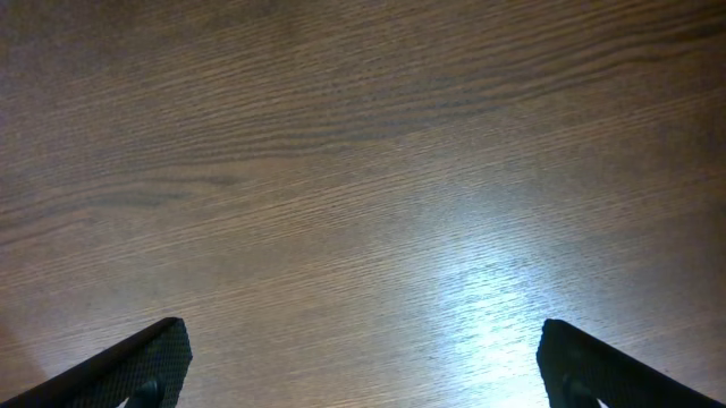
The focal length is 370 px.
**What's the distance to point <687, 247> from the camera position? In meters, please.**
0.251m

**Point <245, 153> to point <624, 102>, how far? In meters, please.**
0.235m

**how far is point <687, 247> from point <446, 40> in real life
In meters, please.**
0.219m

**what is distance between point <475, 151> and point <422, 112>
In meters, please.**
0.042m

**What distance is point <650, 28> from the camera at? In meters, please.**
0.213m

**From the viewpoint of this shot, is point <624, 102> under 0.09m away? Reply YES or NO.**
NO

